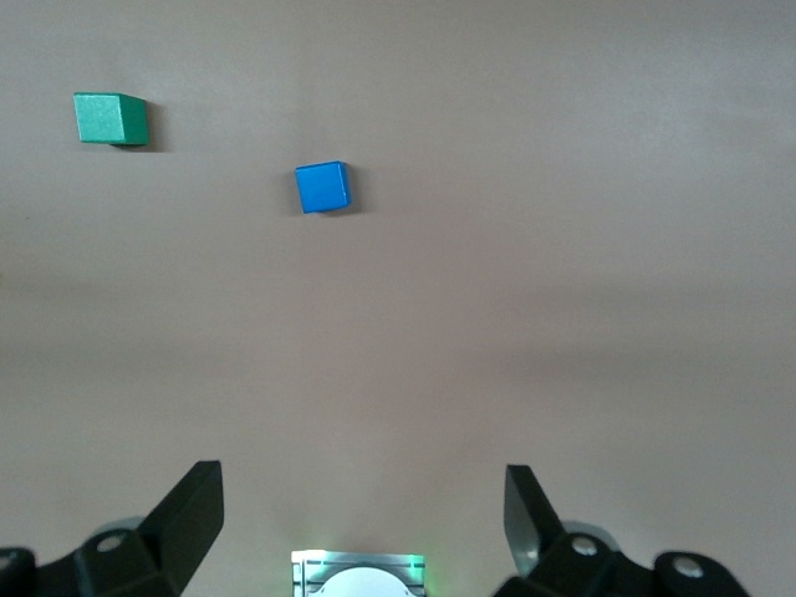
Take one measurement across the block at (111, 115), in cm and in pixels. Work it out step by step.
Actual span ≈ 5.0 cm
Edges: (111, 93), (111, 143)
Apparent span = 143 − 93 = 50 px
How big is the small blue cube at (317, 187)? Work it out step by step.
Actual span ≈ 5.3 cm
Edges: (299, 191), (347, 182)
Apparent span = √((347 − 299)² + (191 − 182)²) = 49 px
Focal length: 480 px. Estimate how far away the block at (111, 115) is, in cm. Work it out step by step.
Depth = focal length × actual span ÷ apparent span = 480 × 5.0 ÷ 50 = 48.0 cm
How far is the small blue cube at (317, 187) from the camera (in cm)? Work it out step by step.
Depth = focal length × actual span ÷ apparent span = 480 × 5.3 ÷ 49 = 51.9 cm
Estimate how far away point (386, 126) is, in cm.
55.0
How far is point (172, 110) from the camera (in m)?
0.544
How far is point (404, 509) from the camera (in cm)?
68.0
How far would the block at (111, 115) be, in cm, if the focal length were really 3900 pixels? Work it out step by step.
Depth = focal length × actual span ÷ apparent span = 3900 × 5.0 ÷ 50 = 390.0 cm
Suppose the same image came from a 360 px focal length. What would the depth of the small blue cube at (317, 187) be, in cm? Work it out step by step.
Depth = focal length × actual span ÷ apparent span = 360 × 5.3 ÷ 49 = 38.9 cm
